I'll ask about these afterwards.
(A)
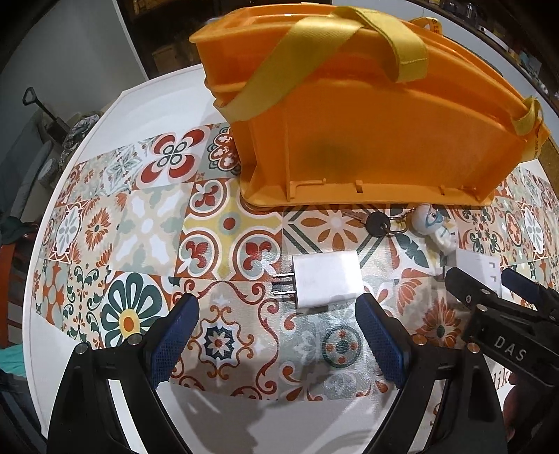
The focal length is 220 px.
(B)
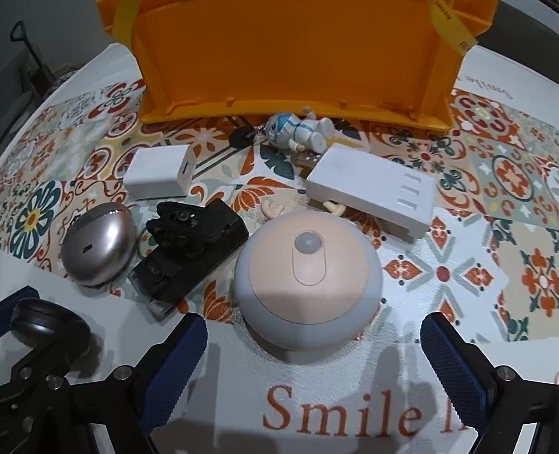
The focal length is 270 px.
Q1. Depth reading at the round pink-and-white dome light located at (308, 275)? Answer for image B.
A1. The range from the camera to the round pink-and-white dome light located at (308, 275) is 11.3 cm.

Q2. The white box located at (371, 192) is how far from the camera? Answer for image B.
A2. The camera sees the white box located at (371, 192) at a depth of 14.9 cm.

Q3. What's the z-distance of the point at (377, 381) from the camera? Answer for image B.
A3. Seen from the camera, the point at (377, 381) lies at a depth of 11.5 cm.

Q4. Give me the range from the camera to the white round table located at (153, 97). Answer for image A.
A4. In camera coordinates, the white round table located at (153, 97) has a depth of 32.4 cm.

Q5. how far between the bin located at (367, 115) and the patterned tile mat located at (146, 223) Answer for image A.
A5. The distance separating the bin located at (367, 115) and the patterned tile mat located at (146, 223) is roughly 21.6 cm.

